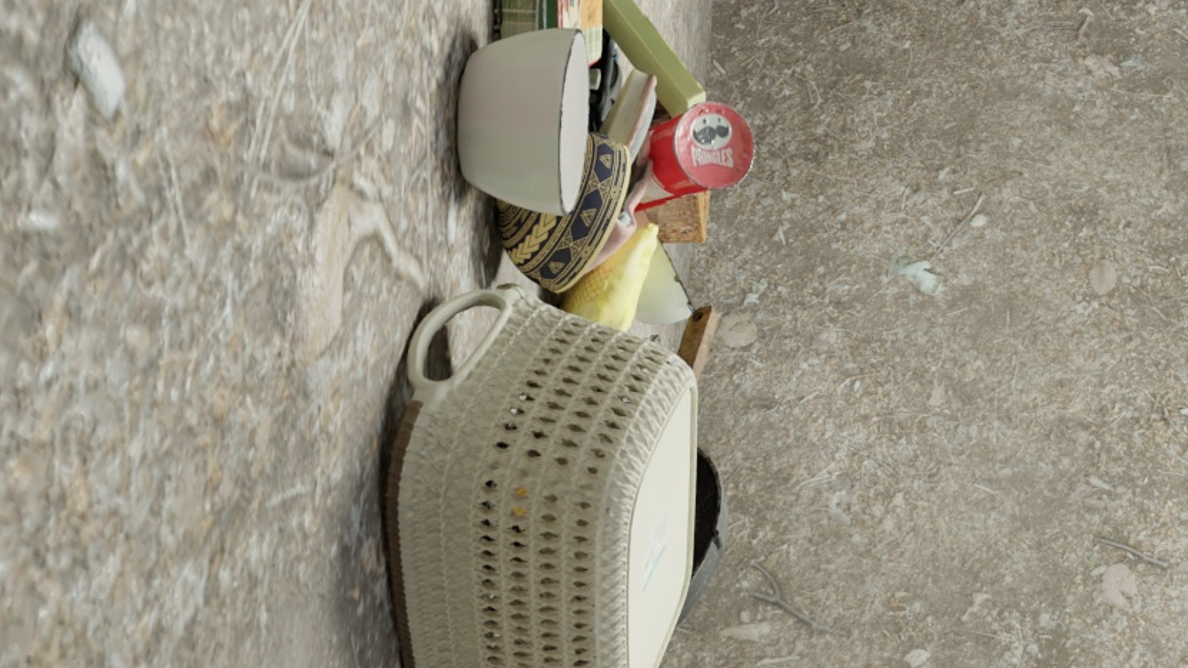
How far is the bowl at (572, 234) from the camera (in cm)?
89.5
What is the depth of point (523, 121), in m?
0.772
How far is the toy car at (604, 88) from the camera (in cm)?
129.2
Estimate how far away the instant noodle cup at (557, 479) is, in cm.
95.8
